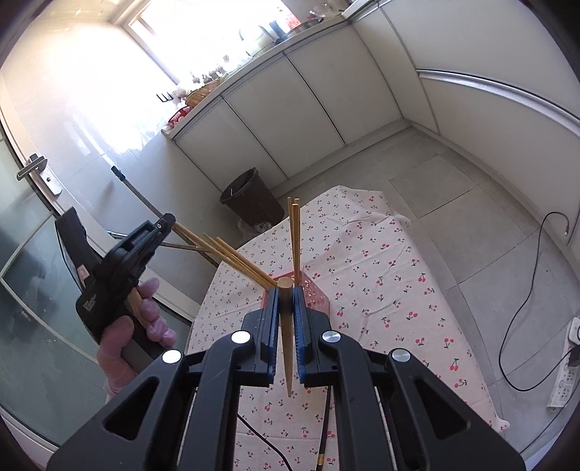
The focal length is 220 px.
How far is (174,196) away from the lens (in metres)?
0.99

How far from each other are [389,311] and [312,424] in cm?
21.4

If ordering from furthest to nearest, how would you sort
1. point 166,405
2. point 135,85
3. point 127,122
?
point 135,85 → point 127,122 → point 166,405

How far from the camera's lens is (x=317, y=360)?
0.07 metres

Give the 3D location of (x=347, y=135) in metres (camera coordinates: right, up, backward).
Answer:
(0.349, 0.592, -1.143)

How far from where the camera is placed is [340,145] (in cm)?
118.7

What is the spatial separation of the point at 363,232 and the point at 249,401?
41.4cm

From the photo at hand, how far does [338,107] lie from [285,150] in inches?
15.33

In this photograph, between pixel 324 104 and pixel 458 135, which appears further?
pixel 324 104

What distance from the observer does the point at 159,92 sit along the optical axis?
1.15 meters

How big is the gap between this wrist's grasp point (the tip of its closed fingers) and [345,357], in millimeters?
68

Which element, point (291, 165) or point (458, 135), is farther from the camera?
point (291, 165)

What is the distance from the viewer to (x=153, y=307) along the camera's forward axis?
184 millimetres

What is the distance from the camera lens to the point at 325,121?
1.09m

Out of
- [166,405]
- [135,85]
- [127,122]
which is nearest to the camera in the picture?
[166,405]

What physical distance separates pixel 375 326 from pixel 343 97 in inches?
44.69

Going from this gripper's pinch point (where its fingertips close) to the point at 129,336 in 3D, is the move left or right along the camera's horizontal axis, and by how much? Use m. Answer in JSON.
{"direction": "left", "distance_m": 0.141}

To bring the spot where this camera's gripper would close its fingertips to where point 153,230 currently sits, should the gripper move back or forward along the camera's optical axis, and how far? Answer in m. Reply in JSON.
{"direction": "forward", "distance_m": 0.067}

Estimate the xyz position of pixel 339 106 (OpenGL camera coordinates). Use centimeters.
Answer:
(28.5, 71.6, -102.5)

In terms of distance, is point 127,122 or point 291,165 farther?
point 291,165

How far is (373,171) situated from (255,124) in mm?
675

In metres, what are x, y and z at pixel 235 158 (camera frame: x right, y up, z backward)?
(-0.297, 0.472, -1.226)

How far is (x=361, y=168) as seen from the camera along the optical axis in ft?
3.65

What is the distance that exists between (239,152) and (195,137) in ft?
0.93

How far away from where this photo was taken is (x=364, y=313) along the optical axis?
1.101ft

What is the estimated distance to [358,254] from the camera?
0.43 m

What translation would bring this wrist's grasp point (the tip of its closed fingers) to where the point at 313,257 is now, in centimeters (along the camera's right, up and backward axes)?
(5.9, -0.3, -35.7)
